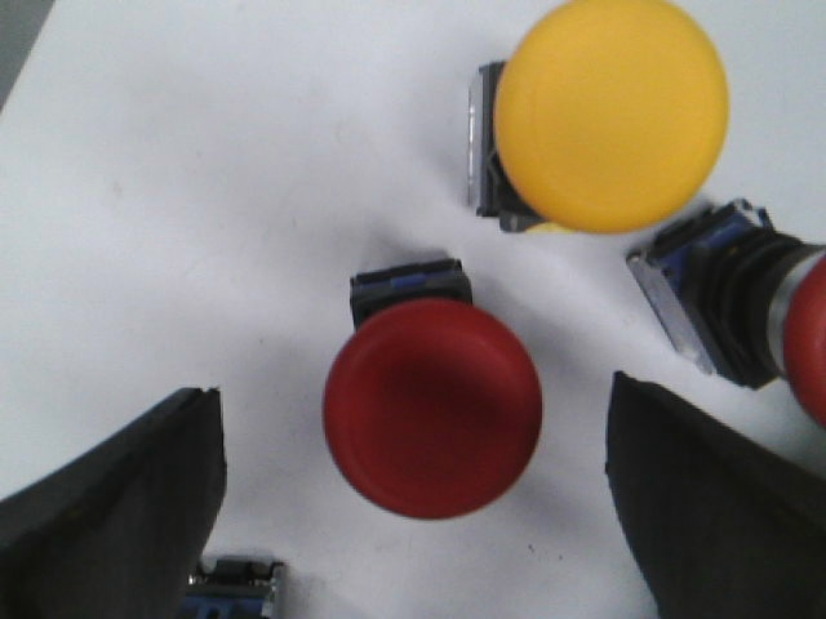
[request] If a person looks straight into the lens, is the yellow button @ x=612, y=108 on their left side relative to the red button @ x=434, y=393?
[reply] yes
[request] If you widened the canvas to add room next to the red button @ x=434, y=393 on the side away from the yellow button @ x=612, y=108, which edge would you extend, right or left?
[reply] left
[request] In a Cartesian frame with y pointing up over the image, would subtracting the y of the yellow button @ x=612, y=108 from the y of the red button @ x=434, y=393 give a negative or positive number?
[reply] negative
